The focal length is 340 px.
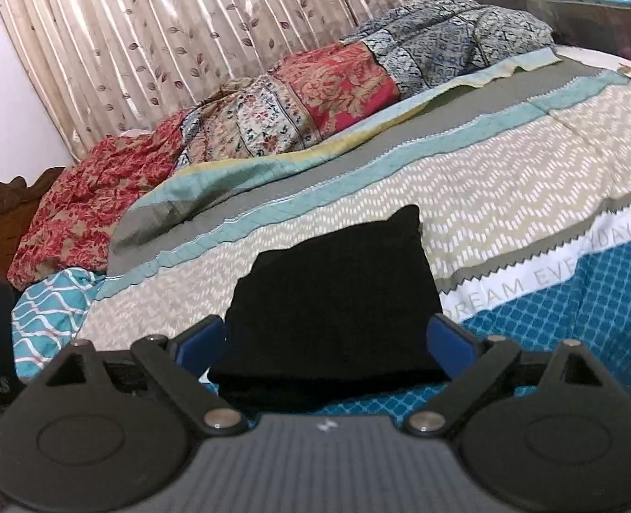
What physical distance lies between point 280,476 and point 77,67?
1.832 meters

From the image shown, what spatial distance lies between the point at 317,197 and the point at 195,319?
31.4cm

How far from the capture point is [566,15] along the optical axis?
1.944 ft

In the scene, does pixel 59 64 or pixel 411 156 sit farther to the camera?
pixel 59 64

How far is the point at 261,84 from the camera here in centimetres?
99.5

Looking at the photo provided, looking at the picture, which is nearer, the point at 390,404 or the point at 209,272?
the point at 390,404

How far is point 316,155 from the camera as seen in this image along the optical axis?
744 mm

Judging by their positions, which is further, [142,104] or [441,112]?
[142,104]

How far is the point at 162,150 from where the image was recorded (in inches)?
42.33

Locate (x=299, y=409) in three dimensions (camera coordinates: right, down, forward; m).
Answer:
(-0.015, 0.139, 0.296)

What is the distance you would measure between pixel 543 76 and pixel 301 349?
0.734m

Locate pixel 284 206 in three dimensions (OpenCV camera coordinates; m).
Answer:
(-0.061, -0.097, 0.673)

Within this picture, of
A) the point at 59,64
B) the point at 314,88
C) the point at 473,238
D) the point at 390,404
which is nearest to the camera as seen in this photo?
the point at 390,404

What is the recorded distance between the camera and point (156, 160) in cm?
107.2

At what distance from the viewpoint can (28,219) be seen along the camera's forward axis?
99.4 cm

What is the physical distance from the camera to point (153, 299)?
61.9 centimetres

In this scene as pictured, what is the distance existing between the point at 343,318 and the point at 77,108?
5.565 ft

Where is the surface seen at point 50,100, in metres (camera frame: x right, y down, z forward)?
(-1.317, -0.741, 1.208)

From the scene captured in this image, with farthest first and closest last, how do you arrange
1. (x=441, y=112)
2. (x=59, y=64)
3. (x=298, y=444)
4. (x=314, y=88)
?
(x=59, y=64) > (x=314, y=88) > (x=441, y=112) > (x=298, y=444)

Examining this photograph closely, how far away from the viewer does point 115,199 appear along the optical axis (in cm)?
100.4

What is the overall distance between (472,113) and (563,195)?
1.116ft

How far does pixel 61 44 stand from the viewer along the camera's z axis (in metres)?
1.087

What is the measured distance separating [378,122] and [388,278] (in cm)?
51.9
